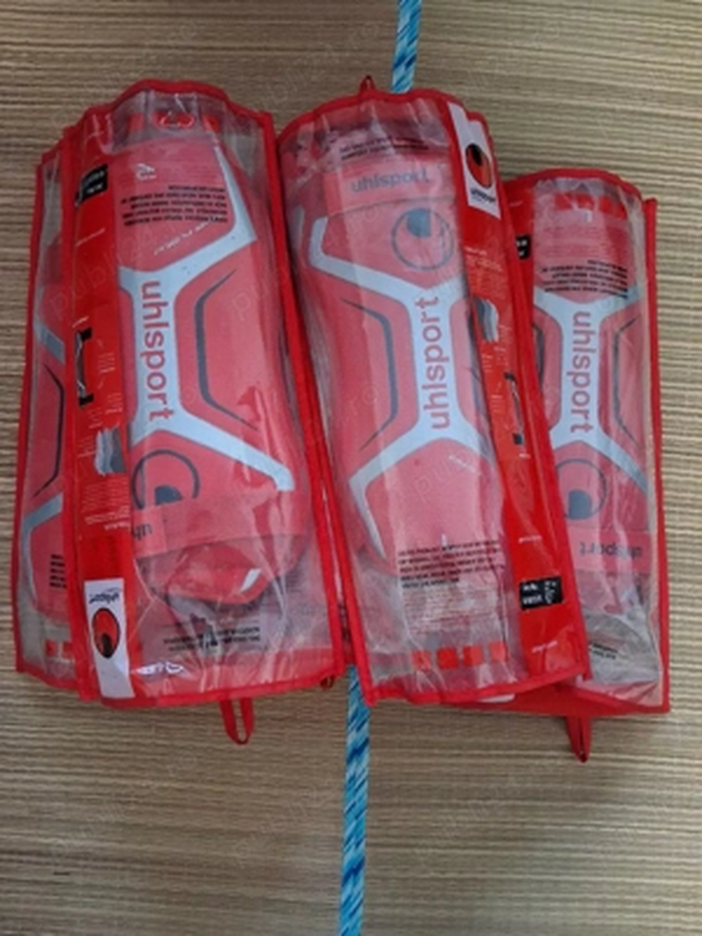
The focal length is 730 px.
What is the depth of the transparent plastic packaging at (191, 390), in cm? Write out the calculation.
Edges: (130, 89), (202, 702)
Actual span: about 35.2 cm
Span in the image = sqrt((202 - 130)^2 + (702 - 89)^2) = 617 px
Depth = focal length * actual span / span in the image = 730 * 35.2 / 617 = 41.6 cm
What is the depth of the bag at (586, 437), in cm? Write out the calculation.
Edges: (575, 167), (632, 710)
Actual span: about 31.7 cm
Span in the image = sqrt((632 - 575)^2 + (710 - 167)^2) = 546 px
Depth = focal length * actual span / span in the image = 730 * 31.7 / 546 = 42.4 cm
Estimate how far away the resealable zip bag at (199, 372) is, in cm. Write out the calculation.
Edges: (162, 81), (239, 744)
Actual span: about 38.1 cm
Span in the image = sqrt((239 - 162)^2 + (744 - 81)^2) = 667 px
Depth = focal length * actual span / span in the image = 730 * 38.1 / 667 = 41.7 cm
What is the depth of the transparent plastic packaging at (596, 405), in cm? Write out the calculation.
Edges: (576, 170), (648, 709)
Actual span: about 31.6 cm
Span in the image = sqrt((648 - 576)^2 + (709 - 170)^2) = 544 px
Depth = focal length * actual span / span in the image = 730 * 31.6 / 544 = 42.4 cm
